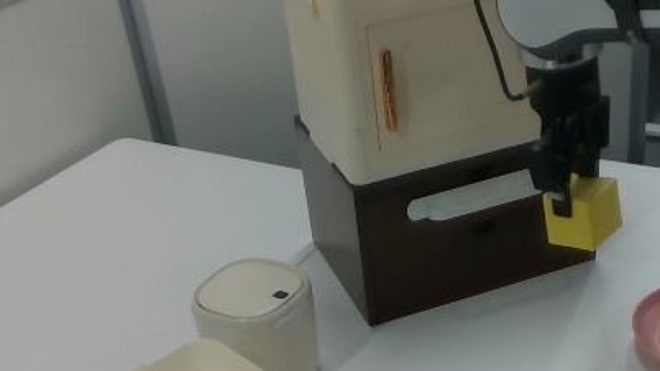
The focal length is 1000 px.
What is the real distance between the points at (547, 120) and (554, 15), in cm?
21.4
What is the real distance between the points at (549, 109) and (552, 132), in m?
0.025
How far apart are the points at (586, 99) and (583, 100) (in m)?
0.004
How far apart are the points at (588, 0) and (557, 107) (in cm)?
22.3
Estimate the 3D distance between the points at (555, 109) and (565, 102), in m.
0.012
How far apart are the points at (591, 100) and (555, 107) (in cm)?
3.8
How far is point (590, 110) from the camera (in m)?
1.083
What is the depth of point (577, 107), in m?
1.025
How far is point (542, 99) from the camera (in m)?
1.031
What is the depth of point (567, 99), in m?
1.020
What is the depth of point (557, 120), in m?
1.039
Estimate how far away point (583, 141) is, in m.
1.092
